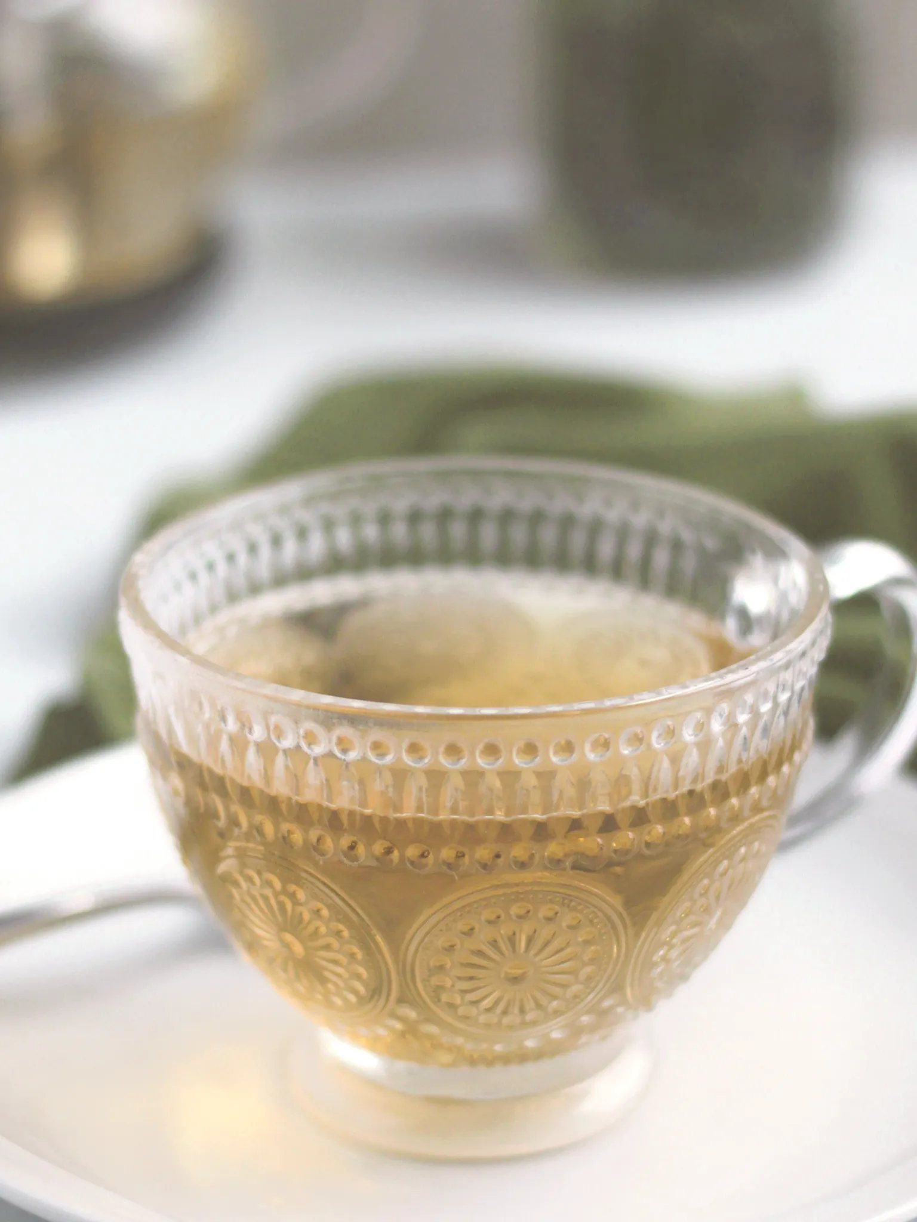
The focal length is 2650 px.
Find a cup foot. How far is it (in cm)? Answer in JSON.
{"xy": [471, 1098], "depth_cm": 34.4}
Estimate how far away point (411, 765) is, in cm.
31.6
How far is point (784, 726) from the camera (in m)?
0.336
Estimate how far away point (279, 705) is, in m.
0.319
